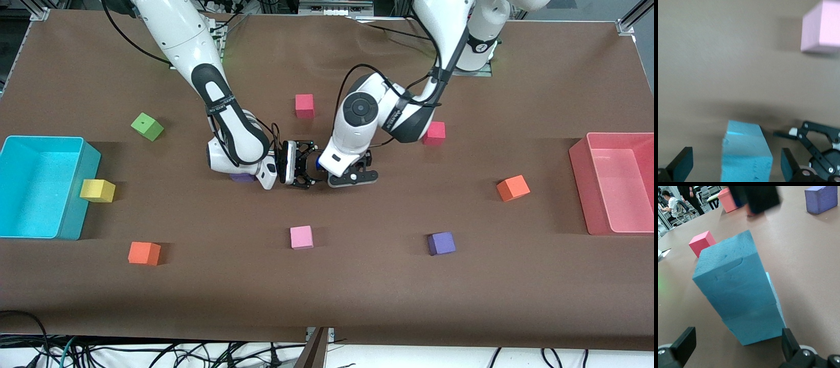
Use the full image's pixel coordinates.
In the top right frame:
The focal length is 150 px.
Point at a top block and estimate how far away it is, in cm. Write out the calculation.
Pixel: (745, 155)
Endpoints: (722, 152), (771, 155)
Size in the image = √((771 - 722)² + (155 - 152)²) = 49 px
Actual size ≈ 5.8 cm
Depth = focal length · actual size / size in the image = 150 · 5.8 / 49 = 17.8 cm
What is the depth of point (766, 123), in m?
0.293
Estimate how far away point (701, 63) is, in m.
0.267
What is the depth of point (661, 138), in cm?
27.9
